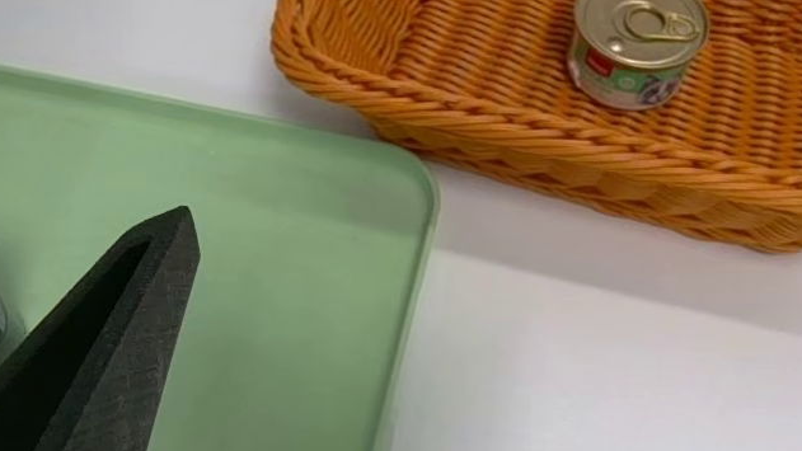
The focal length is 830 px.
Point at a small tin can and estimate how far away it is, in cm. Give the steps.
Location: (642, 13)
Opposite edges: (576, 27), (698, 51)
Size in the image = √((698 − 576)² + (51 − 27)²) = 124 px
True size ≈ 6.0 cm
Depth = focal length × true size / size in the image = 830 × 6.0 / 124 = 40.2 cm
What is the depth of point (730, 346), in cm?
37.7
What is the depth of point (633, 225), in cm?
40.6
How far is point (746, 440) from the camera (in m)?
0.356
